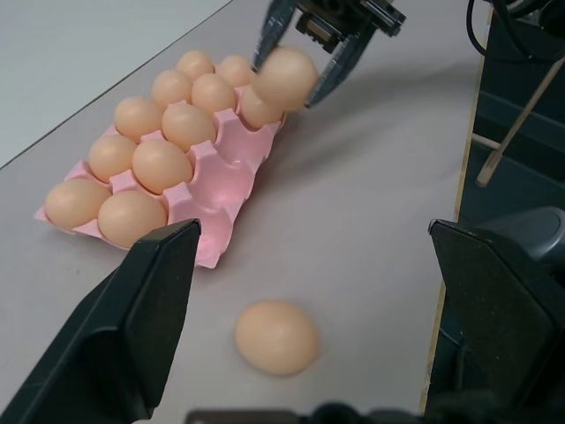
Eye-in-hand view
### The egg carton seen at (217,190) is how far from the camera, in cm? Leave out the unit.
26.5

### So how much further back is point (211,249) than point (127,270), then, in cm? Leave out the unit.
16.5

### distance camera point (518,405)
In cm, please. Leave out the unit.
6.3

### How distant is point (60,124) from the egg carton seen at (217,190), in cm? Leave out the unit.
20.1

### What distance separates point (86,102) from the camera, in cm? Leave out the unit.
36.4

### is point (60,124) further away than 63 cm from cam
No

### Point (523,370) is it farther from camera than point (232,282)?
No

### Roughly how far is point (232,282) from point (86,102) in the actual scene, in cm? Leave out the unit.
27.2

